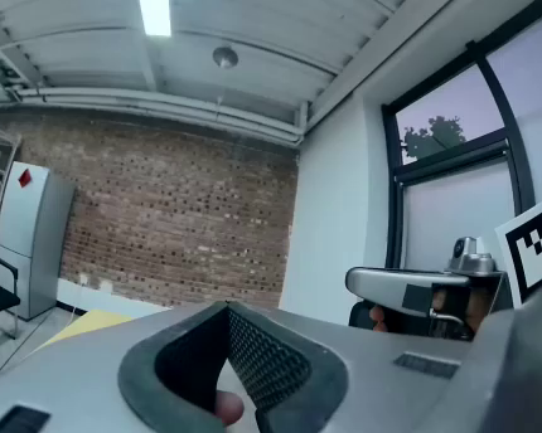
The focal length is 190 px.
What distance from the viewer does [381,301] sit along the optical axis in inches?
5.72

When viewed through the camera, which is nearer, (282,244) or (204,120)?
(204,120)

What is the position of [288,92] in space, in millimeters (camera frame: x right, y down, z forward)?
(234, -1332, 1867)

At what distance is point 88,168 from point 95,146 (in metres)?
0.269

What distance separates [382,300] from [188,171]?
2.081 meters

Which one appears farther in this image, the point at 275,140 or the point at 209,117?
the point at 275,140

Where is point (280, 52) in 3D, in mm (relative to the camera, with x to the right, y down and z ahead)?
(154, -1414, 1357)

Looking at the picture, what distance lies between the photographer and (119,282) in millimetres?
1515

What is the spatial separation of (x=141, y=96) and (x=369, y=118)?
209.4 cm

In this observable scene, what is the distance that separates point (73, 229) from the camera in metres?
1.342

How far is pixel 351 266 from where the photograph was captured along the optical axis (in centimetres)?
134.8

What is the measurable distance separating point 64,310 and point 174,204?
179.4cm

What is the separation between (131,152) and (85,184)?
2.124 ft

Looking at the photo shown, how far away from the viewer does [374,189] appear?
1346 millimetres

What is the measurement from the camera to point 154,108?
1.582 m

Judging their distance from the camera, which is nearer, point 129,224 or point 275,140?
point 129,224

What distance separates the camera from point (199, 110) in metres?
1.703

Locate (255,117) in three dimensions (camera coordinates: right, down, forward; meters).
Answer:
(-0.128, -1.002, 1.793)

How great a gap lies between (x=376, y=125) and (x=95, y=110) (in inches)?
118.65

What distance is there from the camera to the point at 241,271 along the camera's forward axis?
6.669 feet

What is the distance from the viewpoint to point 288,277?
2141 millimetres
